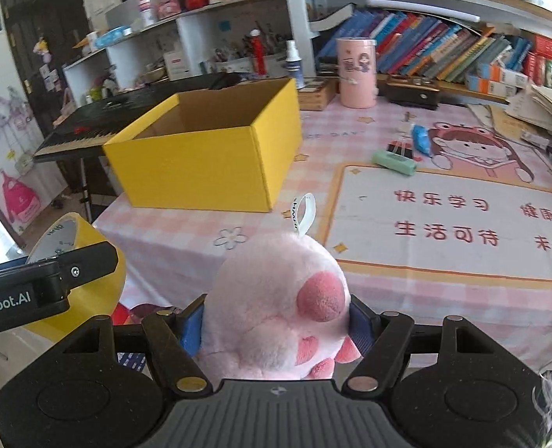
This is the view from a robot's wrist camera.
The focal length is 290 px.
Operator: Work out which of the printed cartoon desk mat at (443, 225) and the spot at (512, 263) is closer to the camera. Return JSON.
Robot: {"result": "spot at (512, 263)"}
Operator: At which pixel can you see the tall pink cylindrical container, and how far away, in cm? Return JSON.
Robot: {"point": [355, 72], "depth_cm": 55.8}
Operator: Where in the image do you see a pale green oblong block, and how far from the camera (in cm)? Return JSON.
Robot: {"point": [395, 162], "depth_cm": 39.4}
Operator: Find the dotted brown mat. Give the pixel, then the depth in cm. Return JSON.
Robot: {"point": null, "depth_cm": null}
